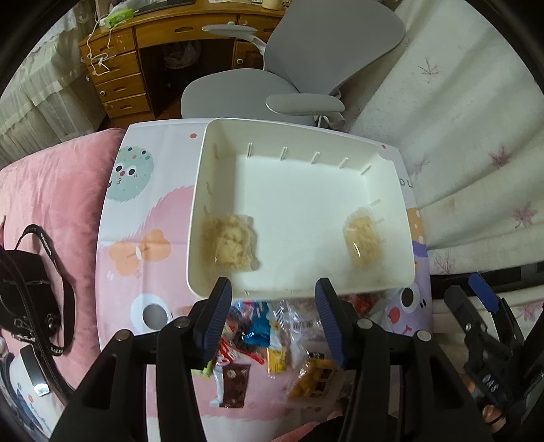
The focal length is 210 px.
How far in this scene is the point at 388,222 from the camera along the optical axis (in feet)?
1.072

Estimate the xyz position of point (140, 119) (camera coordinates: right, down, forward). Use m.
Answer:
(-0.842, -0.719, 1.024)

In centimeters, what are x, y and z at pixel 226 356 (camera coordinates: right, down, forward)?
(-6.2, 17.5, 24.8)

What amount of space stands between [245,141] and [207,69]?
1.318 metres

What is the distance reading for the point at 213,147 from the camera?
0.971 ft

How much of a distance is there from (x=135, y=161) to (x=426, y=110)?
0.635 metres

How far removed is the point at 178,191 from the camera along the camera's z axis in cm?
31.6

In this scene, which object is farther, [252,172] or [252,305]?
[252,172]

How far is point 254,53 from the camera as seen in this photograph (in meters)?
0.752

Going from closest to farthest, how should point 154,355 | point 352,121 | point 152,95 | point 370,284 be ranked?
point 154,355 → point 370,284 → point 352,121 → point 152,95

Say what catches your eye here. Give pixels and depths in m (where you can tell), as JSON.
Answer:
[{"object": "white bin", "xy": [389, 165], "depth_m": 0.321}, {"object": "soft pink plush blanket", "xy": [51, 190]}, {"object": "cartoon-printed mat", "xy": [136, 211], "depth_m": 0.293}]

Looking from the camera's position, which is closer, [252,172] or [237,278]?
[237,278]

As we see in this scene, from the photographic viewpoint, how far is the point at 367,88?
46.8cm

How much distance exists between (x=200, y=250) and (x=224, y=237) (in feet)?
0.135

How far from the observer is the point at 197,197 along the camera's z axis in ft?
0.781

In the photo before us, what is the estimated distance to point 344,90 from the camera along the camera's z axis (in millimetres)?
577

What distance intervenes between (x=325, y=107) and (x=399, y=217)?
313 mm

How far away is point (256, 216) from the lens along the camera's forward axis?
0.327 m
